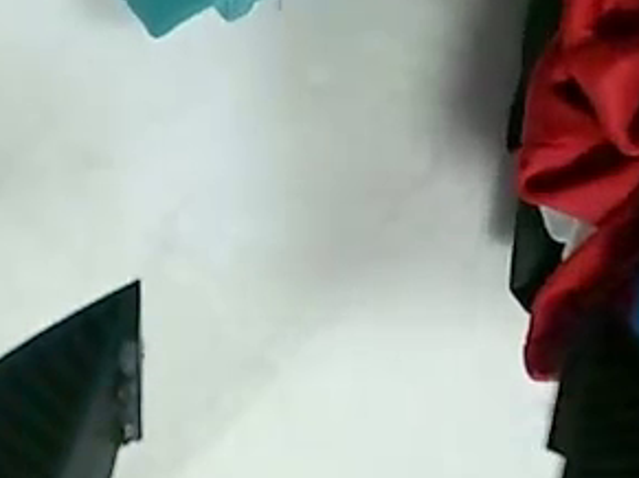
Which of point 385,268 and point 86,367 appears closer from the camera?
point 86,367

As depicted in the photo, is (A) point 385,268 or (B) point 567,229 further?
(A) point 385,268

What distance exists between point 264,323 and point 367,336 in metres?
0.024

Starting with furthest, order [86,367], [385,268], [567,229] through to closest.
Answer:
[385,268], [567,229], [86,367]

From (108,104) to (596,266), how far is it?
9.8 cm

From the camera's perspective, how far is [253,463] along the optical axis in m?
0.238

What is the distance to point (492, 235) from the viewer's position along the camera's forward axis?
219 millimetres

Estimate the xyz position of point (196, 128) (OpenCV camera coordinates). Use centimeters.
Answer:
(-2.5, -2.3, 20.2)

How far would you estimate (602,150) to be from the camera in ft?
0.505

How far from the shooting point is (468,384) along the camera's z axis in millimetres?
235

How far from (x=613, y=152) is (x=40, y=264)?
120mm

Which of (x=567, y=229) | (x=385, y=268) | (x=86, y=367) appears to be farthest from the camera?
(x=385, y=268)

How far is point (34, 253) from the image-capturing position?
209mm

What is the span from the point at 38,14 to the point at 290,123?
0.182 feet

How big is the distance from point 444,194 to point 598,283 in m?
0.057

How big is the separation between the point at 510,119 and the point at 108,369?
0.387 ft

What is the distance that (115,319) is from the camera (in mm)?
126

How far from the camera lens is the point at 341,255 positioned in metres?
0.217

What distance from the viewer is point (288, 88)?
20.1cm

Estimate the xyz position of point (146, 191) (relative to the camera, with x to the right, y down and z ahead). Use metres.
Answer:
(-0.037, -0.010, 0.206)

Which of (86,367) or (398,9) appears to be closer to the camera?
(86,367)

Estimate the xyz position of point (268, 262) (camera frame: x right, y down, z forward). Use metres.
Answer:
(-0.011, 0.005, 0.216)

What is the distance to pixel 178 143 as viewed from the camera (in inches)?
7.98
